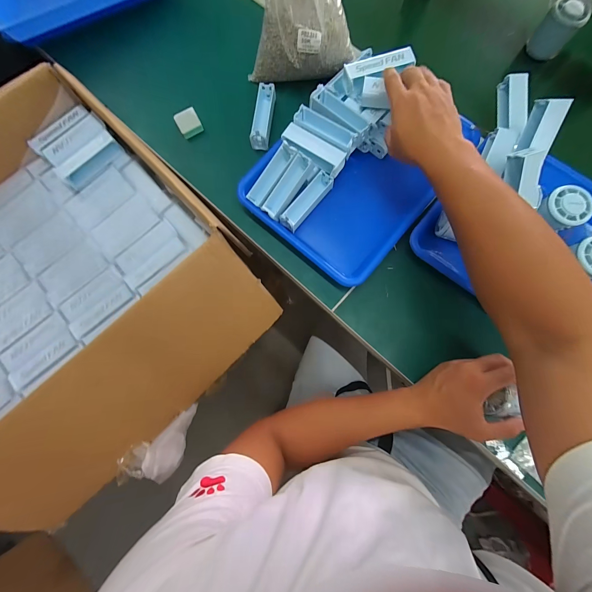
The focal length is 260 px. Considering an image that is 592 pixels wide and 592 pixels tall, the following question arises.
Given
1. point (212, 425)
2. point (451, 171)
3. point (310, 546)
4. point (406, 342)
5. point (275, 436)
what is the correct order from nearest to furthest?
1. point (310, 546)
2. point (451, 171)
3. point (275, 436)
4. point (406, 342)
5. point (212, 425)

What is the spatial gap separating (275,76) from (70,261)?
0.444m

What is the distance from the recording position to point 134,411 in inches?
14.99

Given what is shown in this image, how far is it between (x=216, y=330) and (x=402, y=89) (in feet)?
1.308

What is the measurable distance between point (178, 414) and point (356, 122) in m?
0.524

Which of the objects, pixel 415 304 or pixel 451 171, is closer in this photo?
pixel 451 171

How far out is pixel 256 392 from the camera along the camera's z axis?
107.1 cm

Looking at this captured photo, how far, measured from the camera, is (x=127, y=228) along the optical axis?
0.413 metres

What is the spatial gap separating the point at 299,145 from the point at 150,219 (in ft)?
0.836

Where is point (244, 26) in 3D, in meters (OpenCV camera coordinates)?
(-0.118, -0.617, 0.608)

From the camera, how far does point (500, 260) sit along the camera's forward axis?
0.822 ft

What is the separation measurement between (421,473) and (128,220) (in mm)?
669

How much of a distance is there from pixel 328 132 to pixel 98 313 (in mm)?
441

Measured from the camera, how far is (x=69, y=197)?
1.398ft

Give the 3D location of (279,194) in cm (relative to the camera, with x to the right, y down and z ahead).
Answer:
(-2.7, -16.2, 42.2)

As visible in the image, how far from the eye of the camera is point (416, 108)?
0.302 meters

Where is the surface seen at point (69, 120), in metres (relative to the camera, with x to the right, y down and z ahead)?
(-0.355, -0.274, 0.415)

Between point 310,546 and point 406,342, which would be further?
point 406,342

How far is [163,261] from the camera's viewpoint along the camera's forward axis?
1.323ft

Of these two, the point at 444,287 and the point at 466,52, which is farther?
the point at 466,52

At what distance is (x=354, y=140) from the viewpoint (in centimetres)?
39.3

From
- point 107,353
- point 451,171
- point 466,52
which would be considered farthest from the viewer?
point 466,52

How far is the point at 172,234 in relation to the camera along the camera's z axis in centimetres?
40.7
